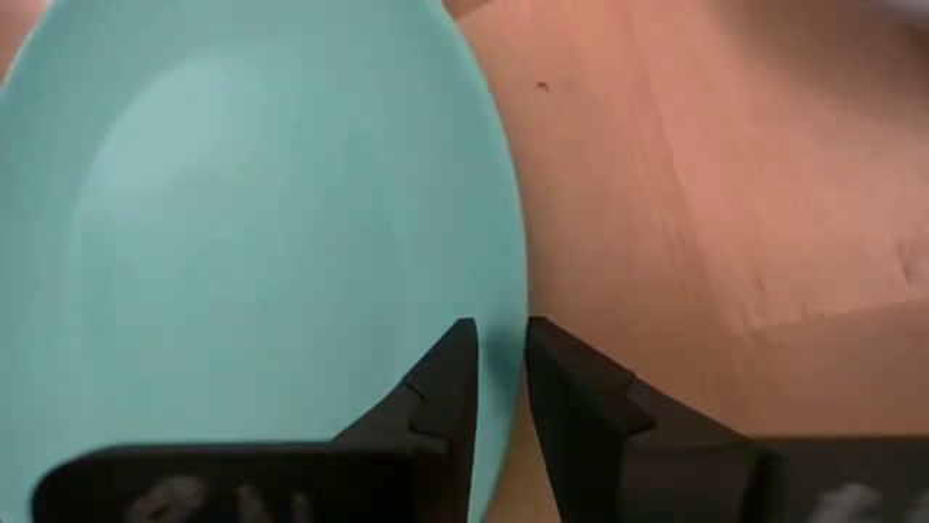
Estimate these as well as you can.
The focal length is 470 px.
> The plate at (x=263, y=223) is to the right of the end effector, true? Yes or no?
No
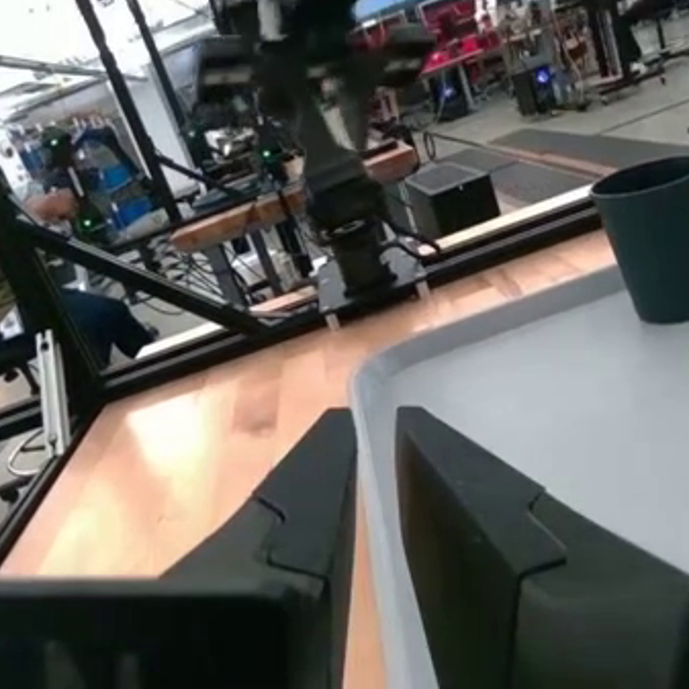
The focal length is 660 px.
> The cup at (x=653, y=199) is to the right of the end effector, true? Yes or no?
Yes
